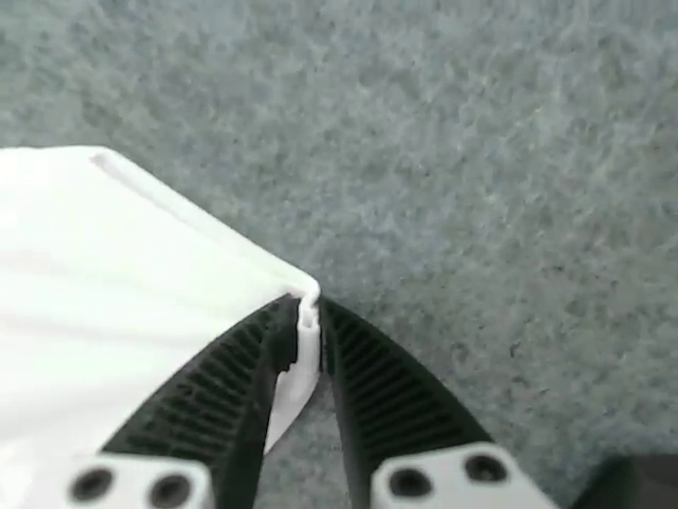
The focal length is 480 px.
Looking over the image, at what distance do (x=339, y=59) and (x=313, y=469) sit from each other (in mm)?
104

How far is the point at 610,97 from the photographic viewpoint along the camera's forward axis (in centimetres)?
11.1

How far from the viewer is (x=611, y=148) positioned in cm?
11.4

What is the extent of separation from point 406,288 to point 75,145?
8.2cm

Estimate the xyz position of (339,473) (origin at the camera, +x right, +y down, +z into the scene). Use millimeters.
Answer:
(2, 61, 132)

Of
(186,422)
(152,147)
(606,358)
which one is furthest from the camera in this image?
(606,358)

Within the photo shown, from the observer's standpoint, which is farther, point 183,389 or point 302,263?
point 302,263

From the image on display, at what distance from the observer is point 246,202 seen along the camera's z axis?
0.112 meters

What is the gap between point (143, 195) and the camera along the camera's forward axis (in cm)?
10.9

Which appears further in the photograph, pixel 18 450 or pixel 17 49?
pixel 18 450

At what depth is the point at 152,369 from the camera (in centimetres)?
11.8

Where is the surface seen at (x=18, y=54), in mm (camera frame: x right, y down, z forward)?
(-66, -41, 101)

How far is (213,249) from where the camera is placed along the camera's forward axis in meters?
0.113

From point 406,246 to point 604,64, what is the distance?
0.060 meters

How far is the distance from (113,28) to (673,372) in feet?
0.531

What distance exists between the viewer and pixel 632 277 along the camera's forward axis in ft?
0.402

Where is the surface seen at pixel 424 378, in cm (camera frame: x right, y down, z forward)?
(1.8, 2.6, 9.8)

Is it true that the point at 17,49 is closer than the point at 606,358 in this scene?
Yes

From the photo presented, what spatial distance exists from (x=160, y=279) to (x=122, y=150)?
30 mm

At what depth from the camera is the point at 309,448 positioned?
129mm

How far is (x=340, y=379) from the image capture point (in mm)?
99

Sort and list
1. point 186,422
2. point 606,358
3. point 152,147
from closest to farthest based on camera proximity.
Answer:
point 186,422
point 152,147
point 606,358

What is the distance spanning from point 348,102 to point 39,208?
0.073 metres
